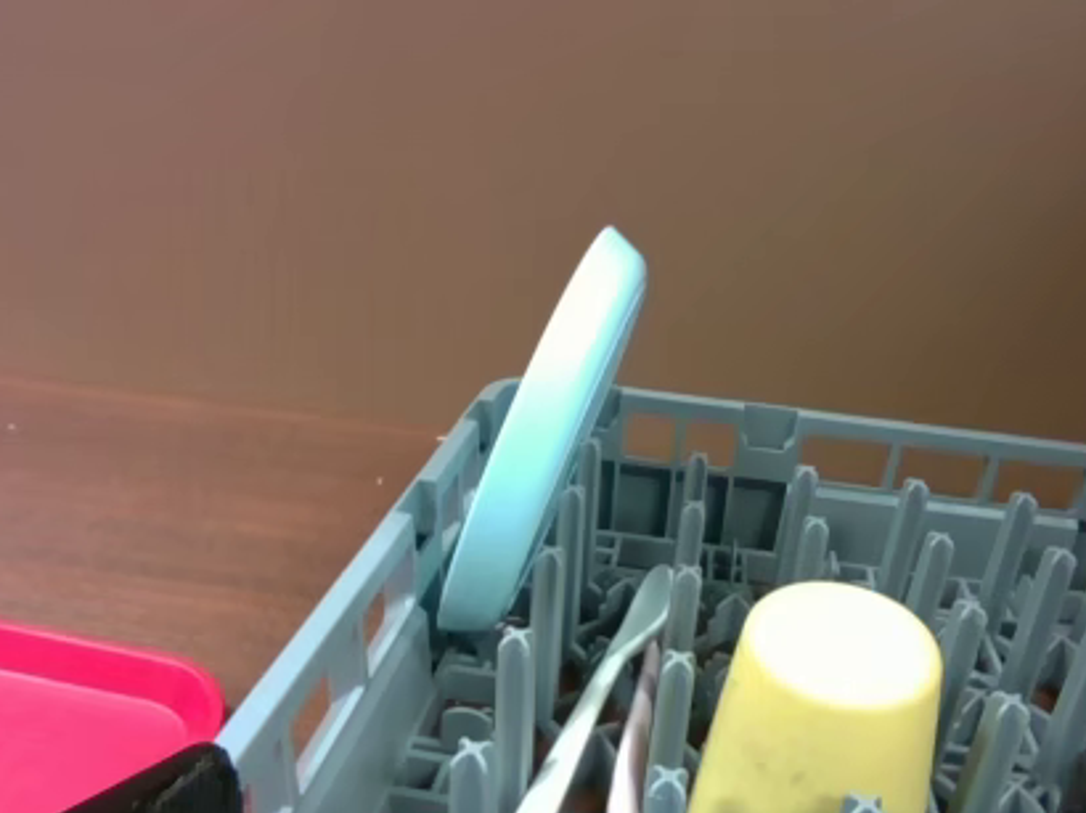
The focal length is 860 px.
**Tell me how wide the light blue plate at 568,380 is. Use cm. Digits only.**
2.4

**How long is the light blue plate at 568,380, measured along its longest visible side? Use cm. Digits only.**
15.1

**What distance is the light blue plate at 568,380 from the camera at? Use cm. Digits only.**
28.3

